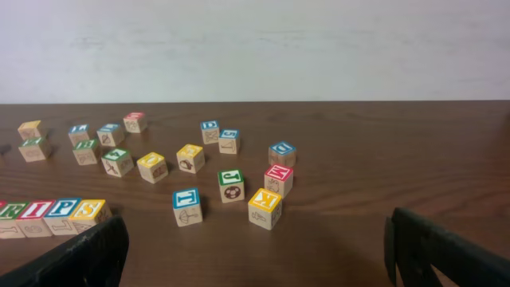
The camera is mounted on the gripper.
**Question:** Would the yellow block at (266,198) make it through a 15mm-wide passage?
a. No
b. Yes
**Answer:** a

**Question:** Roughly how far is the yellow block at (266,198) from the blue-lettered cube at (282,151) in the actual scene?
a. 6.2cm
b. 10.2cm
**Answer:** b

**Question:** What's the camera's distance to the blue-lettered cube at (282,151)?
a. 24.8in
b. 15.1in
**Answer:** b

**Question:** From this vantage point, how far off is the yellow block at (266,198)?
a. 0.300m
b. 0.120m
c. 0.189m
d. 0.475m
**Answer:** a

